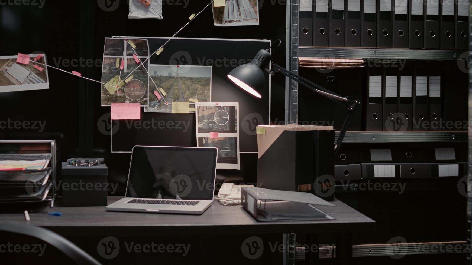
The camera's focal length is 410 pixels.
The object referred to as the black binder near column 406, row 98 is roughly 0.29 m long.
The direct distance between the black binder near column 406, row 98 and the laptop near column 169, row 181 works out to 1.14 m.
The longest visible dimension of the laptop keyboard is 0.30 m.
